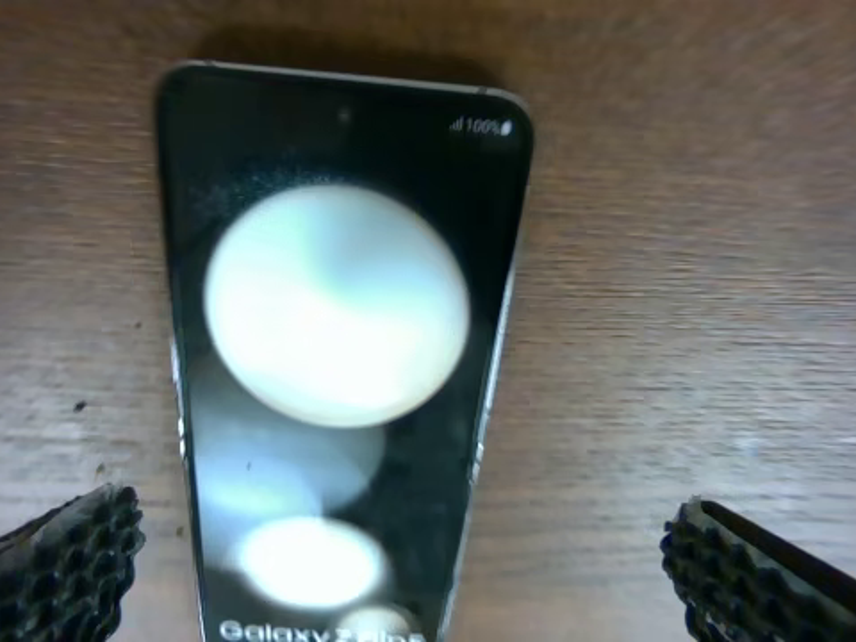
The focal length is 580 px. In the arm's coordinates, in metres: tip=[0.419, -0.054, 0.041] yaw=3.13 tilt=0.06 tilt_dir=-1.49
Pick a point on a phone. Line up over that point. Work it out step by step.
Phone: pixel (346, 177)
Going straight down, the gripper lands at: (413, 401)
Offset right in the image ≈ -0.013 m
Offset up in the image ≈ 0.051 m
Image right, in the arm's axes = (cos(yaw), sin(yaw)) = (cos(3.13), sin(3.13)) = (-1.000, 0.012)
Image up, in the arm's axes = (-sin(yaw), cos(yaw)) = (-0.012, -1.000)
Move = offset right × image right + offset up × image up = -0.013 × (-1.000, 0.012) + 0.051 × (-0.012, -1.000) = (0.012, -0.051) m
New position = tip + move = (0.419, -0.054) + (0.012, -0.051) = (0.431, -0.105) m
Length of the move = √(0.012² + (-0.051)²) = 0.052 m
Lined up already (within 0.02 m)? 0.052 ≥ 0.02, so no
